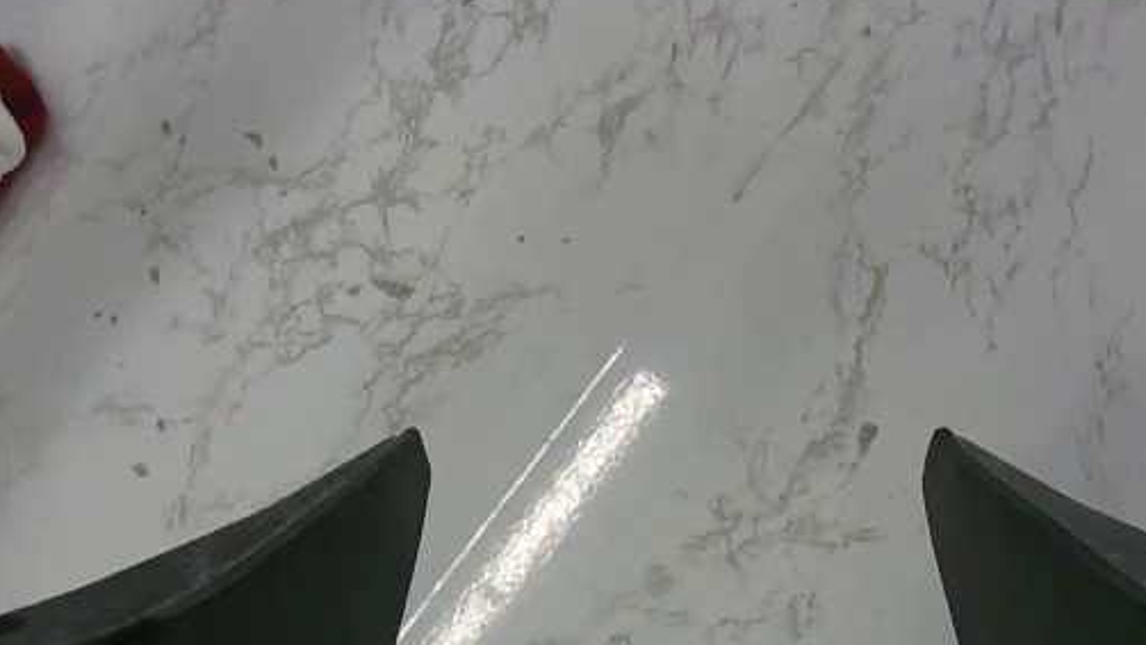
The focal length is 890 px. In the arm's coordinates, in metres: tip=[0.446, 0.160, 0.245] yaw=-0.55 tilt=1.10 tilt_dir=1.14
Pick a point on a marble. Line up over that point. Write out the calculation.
Marble: at (675, 151)
Going straight down, the gripper lands at: (809, 503)
Offset right in the picture ≈ -0.055 m
Offset up in the picture ≈ 0.161 m
Picture right, in the arm's axes = (cos(yaw), sin(yaw)) = (cos(-0.55), sin(-0.55)) = (0.853, -0.523)
Picture up, in the arm's axes = (-sin(yaw), cos(yaw)) = (0.523, 0.853)
Move = offset right × picture right + offset up × picture up = -0.055 × (0.853, -0.523) + 0.161 × (0.523, 0.853) = (0.037, 0.166) m
Goal = tip + move = (0.446, 0.160) + (0.037, 0.166) = (0.483, 0.326) m
Distance to move = √(0.037² + 0.166²) = 0.170 m
Already lined up (within 0.02 m)? 0.170 ≥ 0.02, so no
